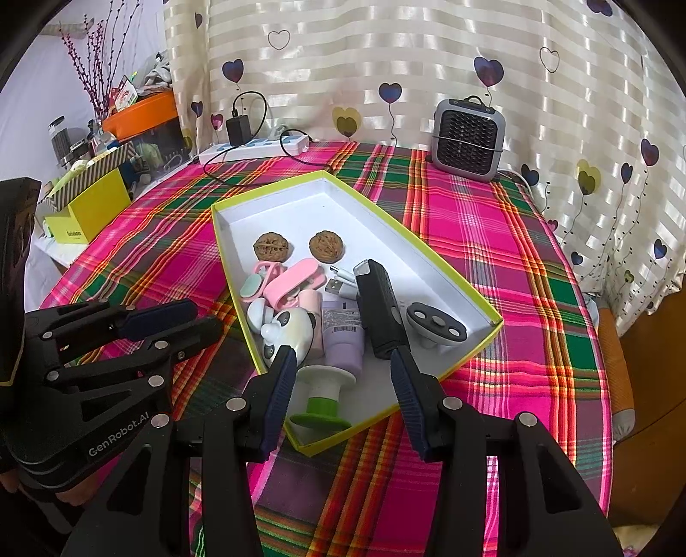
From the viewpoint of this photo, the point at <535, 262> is 0.239 m away.
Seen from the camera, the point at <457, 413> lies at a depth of 0.070 m.
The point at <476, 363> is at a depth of 0.167 m.
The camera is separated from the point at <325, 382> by 0.139 m.
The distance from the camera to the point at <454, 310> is 0.196 m.
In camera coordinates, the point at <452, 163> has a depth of 0.378 m.
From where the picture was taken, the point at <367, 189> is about 0.353 m away.
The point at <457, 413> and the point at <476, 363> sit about 0.116 m from each other.
